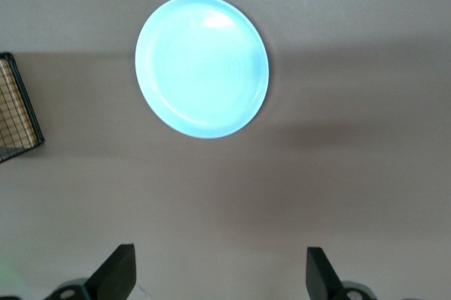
The side-to-side move that centers the gripper on the plate located at (203, 68) is 4 centimetres left.
The range from the camera to the plate located at (203, 68) is 40 centimetres.
In this camera frame, the fingers aim at the plate located at (203, 68) once they move up.
